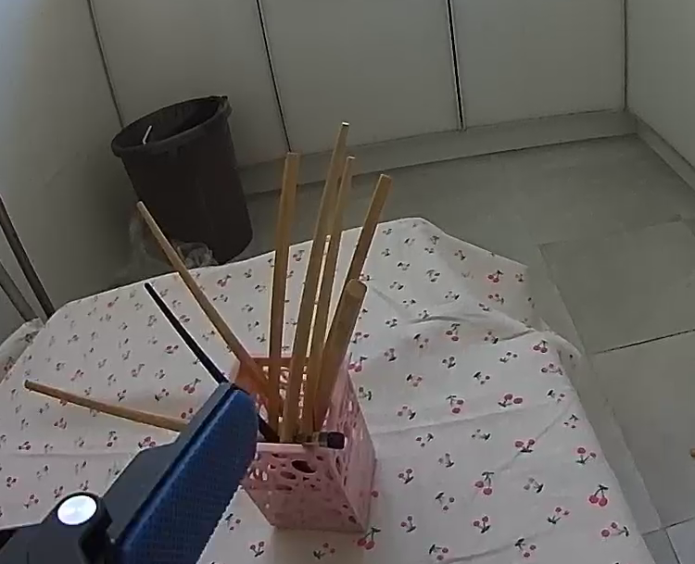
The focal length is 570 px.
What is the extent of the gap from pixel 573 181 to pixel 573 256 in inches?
11.04

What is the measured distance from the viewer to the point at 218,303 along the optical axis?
1.906 ft

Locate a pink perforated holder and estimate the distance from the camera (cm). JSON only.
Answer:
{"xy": [317, 476], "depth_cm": 31.1}

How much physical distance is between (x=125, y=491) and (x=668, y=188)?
3.933 feet

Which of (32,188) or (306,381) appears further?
(32,188)

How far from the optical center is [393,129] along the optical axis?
4.136ft

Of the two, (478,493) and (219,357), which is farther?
(219,357)

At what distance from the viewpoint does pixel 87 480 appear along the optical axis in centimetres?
43.1

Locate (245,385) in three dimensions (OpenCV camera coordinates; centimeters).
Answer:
(-6.5, 6.4, 34.8)

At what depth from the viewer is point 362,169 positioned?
133.1 centimetres

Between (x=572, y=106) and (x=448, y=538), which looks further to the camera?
(x=572, y=106)

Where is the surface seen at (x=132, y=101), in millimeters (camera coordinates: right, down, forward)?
(-521, -398, 1225)

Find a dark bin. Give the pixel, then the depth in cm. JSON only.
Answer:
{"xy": [187, 175], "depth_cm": 103.2}

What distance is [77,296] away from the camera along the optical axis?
40.05 inches

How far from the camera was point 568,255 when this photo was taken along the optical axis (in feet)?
3.10

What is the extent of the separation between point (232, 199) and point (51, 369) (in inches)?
24.82

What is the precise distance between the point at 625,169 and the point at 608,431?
0.72 m

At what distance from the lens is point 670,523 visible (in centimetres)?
51.4

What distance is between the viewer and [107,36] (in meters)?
1.14
